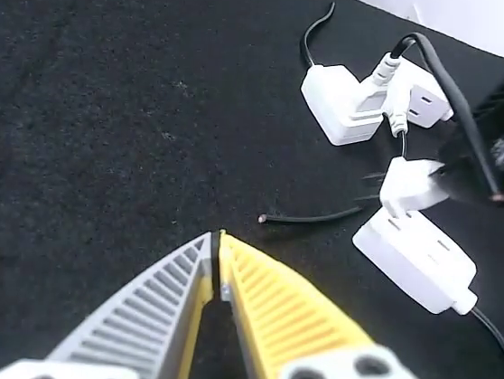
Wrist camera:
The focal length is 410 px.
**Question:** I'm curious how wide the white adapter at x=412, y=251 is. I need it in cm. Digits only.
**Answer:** 3

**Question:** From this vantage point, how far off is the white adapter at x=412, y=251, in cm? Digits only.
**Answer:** 18

